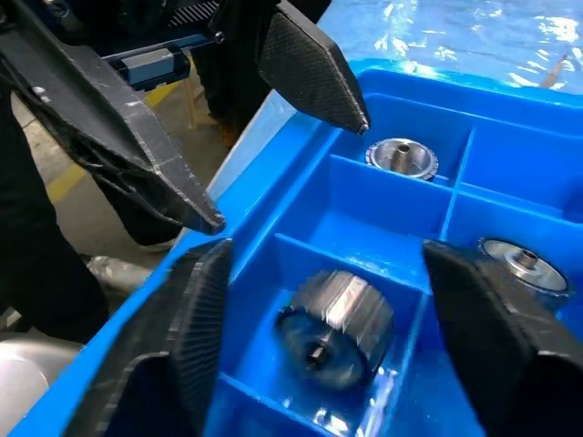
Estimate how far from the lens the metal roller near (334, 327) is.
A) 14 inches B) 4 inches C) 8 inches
B) 4 inches
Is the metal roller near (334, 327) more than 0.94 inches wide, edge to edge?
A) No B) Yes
B) Yes
